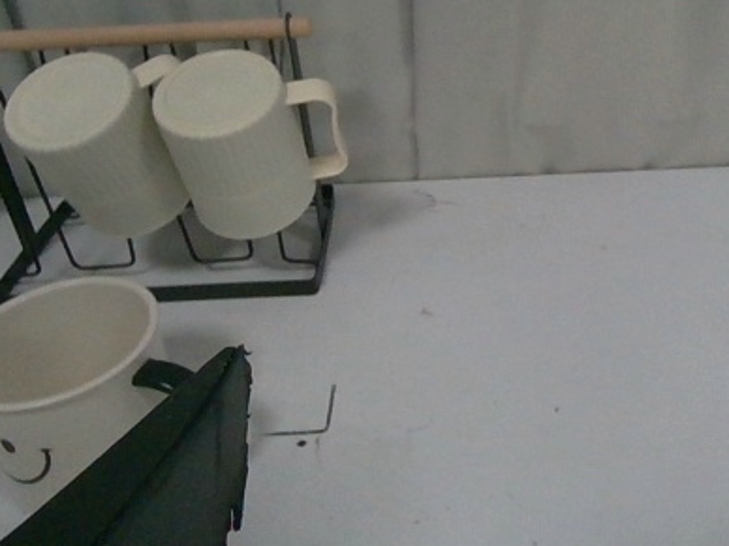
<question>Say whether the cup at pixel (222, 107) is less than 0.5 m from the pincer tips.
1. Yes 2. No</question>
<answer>1. Yes</answer>
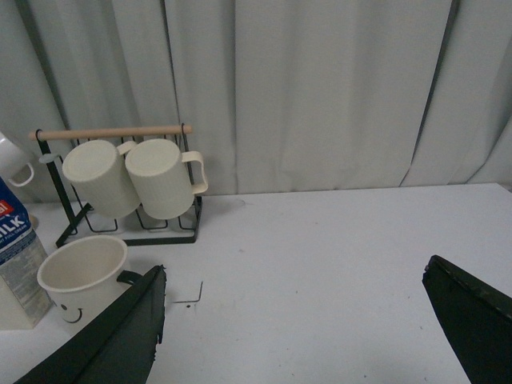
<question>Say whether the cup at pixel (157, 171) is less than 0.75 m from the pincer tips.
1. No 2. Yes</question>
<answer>2. Yes</answer>
